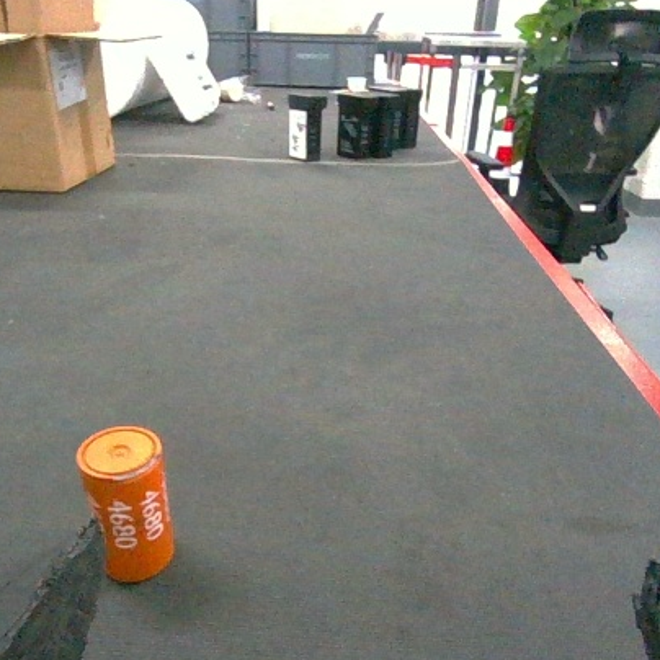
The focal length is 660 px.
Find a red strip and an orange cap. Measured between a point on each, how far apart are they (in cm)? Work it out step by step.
Red strip: at (626, 353), depth ≈ 65.7 cm
Orange cap: at (124, 505), depth ≈ 34.9 cm
Gap in the image plane ≈ 43.5 cm
Depth gap = 65.7 - 34.9 = 30.8 cm
Straight-line distance = √(gap in the image plane² + depth gap²) = √(43.5² + 30.8²) = 53.3 cm
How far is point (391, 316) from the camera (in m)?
0.734
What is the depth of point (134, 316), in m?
0.716
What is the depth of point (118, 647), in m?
0.345
